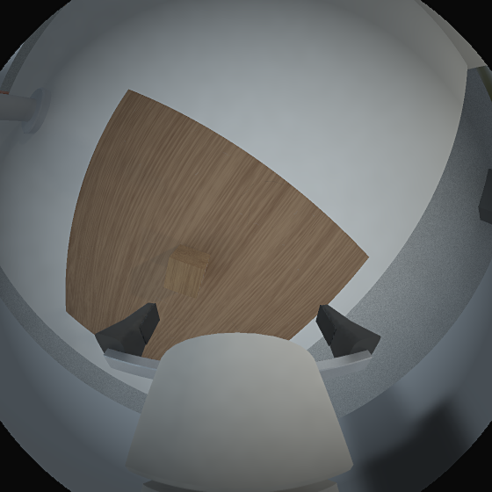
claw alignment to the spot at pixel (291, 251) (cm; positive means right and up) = [+6.4, +0.1]
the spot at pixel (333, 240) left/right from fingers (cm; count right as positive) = +11.9
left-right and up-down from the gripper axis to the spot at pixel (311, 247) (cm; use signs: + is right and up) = [+9.0, +0.7]
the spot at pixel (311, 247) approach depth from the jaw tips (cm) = 11.7
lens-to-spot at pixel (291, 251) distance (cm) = 22.3
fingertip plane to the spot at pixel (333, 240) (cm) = 11.6
